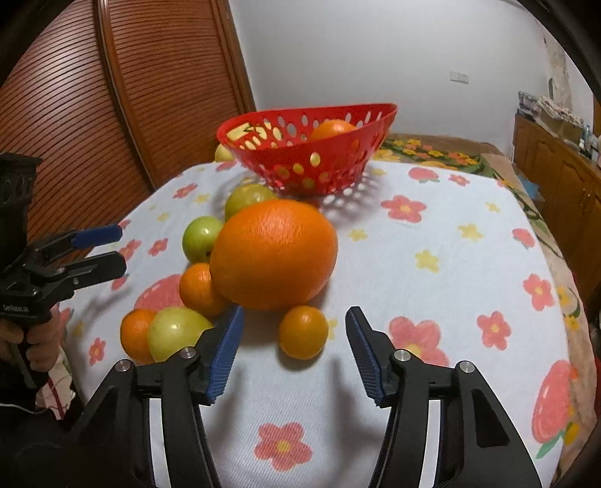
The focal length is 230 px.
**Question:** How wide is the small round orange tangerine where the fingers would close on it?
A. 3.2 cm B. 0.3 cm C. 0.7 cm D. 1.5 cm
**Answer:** A.

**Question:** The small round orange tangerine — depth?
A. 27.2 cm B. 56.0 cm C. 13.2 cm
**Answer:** C.

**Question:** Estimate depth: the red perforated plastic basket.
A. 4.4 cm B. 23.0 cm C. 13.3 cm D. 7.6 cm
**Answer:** B.

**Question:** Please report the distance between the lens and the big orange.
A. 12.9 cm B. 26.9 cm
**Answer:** A.

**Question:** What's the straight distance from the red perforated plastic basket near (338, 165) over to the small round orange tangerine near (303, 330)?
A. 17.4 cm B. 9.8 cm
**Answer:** A.

